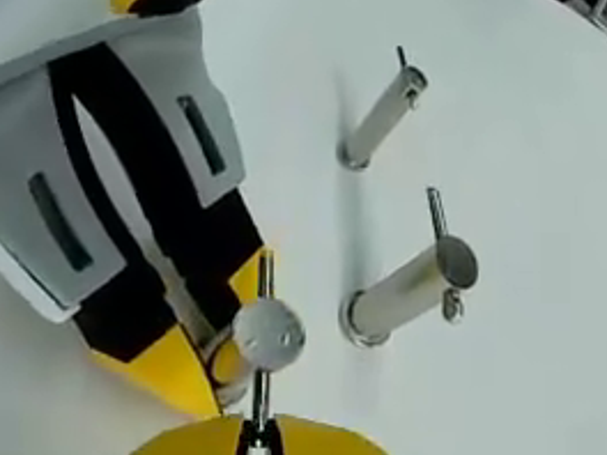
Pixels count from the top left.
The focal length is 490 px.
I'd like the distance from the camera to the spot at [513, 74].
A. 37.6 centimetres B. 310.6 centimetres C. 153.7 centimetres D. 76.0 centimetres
A

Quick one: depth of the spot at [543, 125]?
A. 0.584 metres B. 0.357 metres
B

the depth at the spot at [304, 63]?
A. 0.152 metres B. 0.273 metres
B

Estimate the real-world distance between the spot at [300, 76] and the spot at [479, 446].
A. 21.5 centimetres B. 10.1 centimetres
A

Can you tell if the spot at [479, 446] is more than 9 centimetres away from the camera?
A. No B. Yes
B

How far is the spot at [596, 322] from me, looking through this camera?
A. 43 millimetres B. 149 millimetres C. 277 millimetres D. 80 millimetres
C

